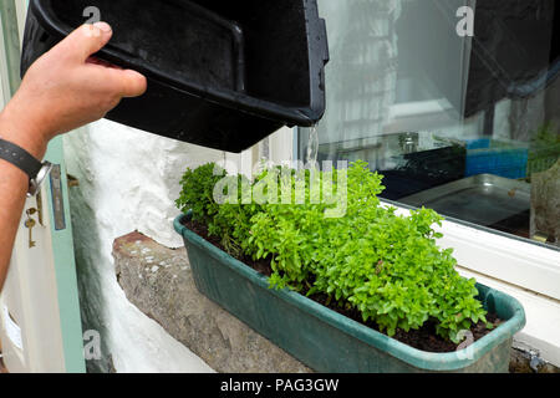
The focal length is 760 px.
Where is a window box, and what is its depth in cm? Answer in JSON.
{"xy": [334, 327], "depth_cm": 108.0}
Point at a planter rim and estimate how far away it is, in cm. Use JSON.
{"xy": [365, 331], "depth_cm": 103.5}
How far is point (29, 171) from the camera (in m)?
1.039
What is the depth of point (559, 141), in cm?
128.8
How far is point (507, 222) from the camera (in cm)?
135.2
